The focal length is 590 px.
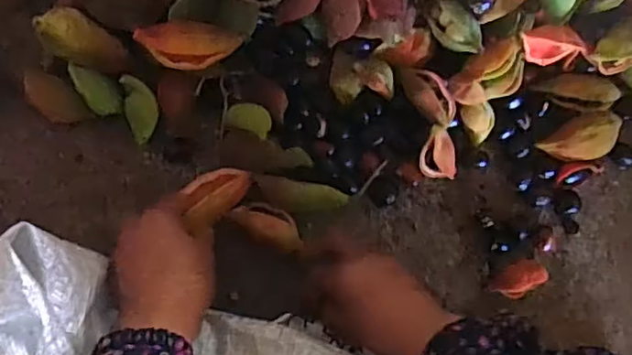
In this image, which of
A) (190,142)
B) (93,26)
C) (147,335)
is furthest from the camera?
(190,142)

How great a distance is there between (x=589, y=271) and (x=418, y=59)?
256 mm

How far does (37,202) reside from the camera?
49.8 cm

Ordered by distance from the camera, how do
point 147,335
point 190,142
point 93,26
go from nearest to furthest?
point 147,335 → point 93,26 → point 190,142

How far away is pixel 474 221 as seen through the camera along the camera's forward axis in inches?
20.64

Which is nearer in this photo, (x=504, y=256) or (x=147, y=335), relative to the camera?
(x=147, y=335)

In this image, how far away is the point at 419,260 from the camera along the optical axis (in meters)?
0.531

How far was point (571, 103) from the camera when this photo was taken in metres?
0.529

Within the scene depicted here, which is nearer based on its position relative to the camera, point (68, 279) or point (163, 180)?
point (68, 279)

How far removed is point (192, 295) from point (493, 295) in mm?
287

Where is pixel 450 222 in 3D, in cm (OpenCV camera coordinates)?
(12.1, 4.1, 53.0)

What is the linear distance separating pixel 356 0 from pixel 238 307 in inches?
10.48

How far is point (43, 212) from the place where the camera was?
496mm

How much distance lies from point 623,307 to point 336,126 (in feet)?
1.043

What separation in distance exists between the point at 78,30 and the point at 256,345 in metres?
0.273

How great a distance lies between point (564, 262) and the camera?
21.27 inches

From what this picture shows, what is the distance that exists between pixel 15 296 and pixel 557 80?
18.37 inches

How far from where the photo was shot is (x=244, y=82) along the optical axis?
0.496 metres

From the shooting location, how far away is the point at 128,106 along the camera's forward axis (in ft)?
1.620

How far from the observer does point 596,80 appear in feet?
1.706

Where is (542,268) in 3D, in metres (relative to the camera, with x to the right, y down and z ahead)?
(0.201, 0.081, 0.521)

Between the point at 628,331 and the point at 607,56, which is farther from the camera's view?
the point at 628,331

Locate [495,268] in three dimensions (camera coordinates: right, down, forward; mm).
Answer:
(161, 81, 525)
